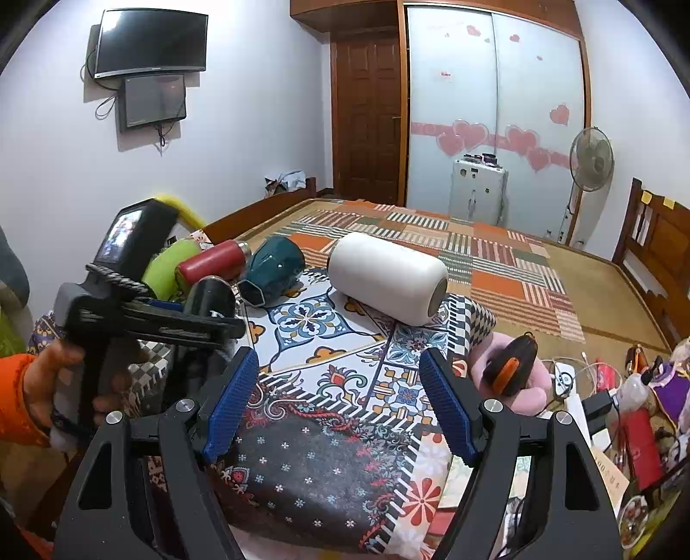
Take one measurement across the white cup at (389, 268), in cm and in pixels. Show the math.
Physical size ≈ 8.1 cm
Endpoints: (373, 309), (399, 245)
Apparent size = √((399 − 373)² + (309 − 245)²) = 69 px
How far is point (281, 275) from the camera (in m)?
0.34
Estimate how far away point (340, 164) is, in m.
2.79
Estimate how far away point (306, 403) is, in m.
0.22
